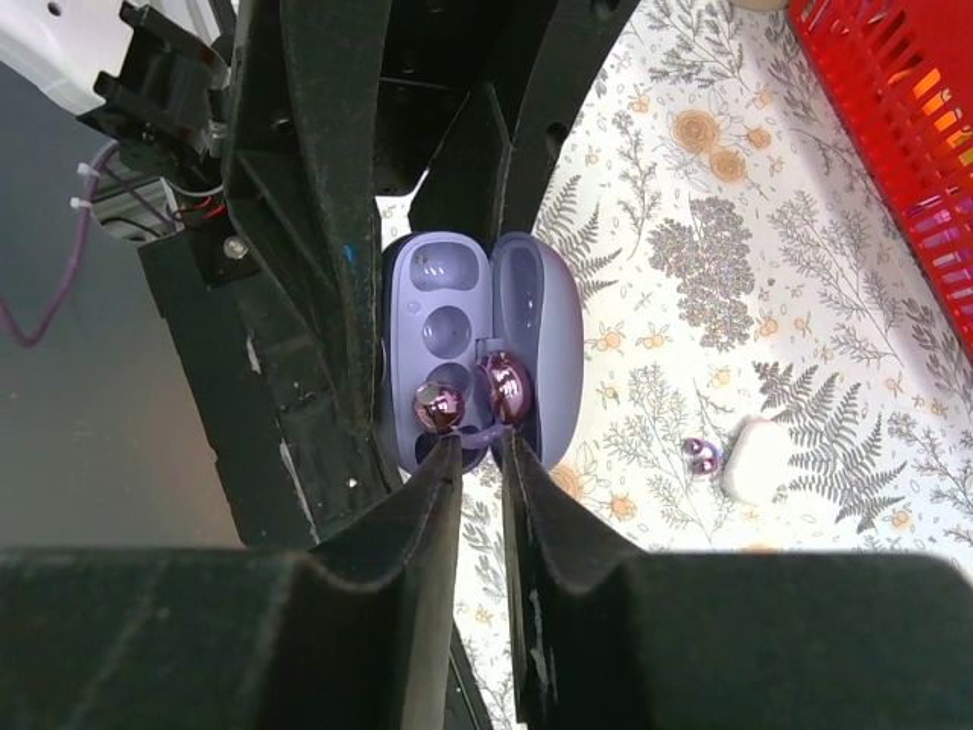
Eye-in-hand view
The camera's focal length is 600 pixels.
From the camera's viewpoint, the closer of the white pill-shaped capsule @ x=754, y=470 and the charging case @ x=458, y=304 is the charging case.
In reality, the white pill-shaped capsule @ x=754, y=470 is 1.7 inches wide.
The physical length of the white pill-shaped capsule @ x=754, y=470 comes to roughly 2.6 inches.
